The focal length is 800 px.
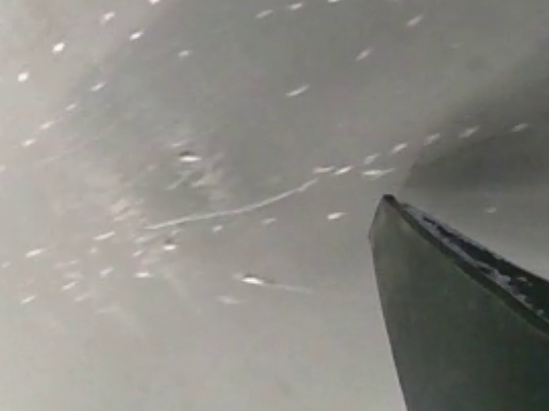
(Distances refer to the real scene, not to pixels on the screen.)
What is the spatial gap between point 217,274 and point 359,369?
39mm

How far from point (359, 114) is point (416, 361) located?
46 millimetres

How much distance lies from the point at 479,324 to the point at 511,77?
0.162 ft

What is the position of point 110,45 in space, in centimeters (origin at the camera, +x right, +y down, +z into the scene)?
(-3.4, -3.3, 16.2)

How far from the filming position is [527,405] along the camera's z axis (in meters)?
0.098

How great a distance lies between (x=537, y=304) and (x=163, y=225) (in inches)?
4.01

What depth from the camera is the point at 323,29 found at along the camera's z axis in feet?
0.476

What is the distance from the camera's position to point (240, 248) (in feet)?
0.604

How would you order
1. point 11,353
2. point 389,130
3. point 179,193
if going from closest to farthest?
point 389,130 → point 179,193 → point 11,353

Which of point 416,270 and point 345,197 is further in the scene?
point 345,197

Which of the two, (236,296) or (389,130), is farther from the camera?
(236,296)

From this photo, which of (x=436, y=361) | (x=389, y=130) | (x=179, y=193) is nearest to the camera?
(x=436, y=361)

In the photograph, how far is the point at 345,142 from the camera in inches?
6.23

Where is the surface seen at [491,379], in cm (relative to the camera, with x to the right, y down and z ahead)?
(2.7, 2.2, 10.8)

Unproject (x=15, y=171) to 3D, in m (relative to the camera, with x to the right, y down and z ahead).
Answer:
(-0.065, -0.008, 0.194)

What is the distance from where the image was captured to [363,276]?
0.177 metres

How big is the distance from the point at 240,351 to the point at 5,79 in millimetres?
89

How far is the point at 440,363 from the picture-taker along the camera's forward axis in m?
0.126

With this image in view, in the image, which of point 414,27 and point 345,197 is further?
point 345,197

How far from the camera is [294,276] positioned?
0.184 metres

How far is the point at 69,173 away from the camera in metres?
0.188

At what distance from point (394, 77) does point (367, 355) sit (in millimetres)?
72

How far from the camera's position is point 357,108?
0.501 feet
